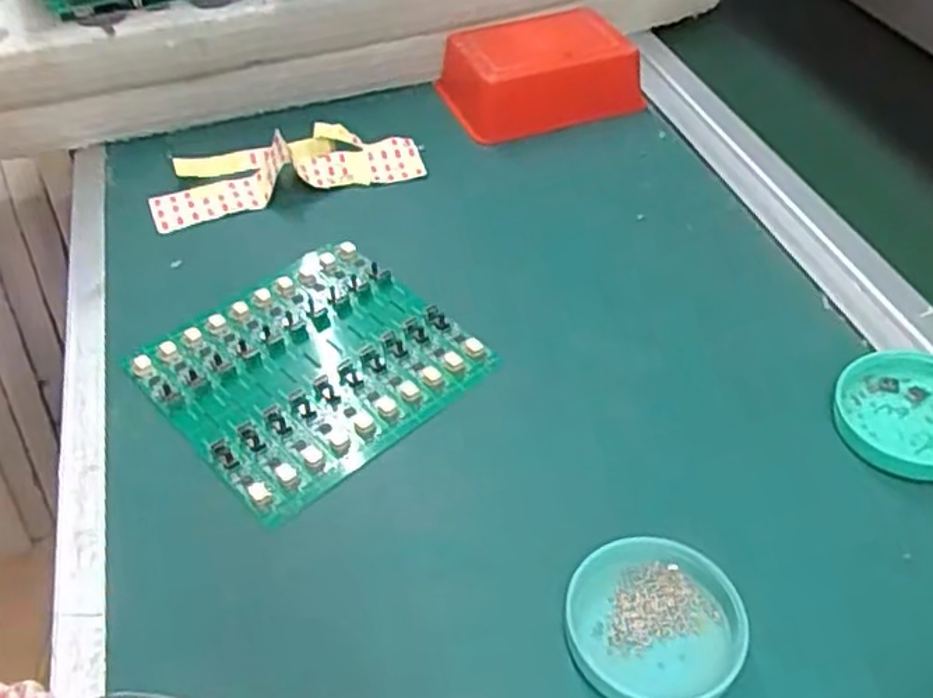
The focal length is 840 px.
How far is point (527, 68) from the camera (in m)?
0.561
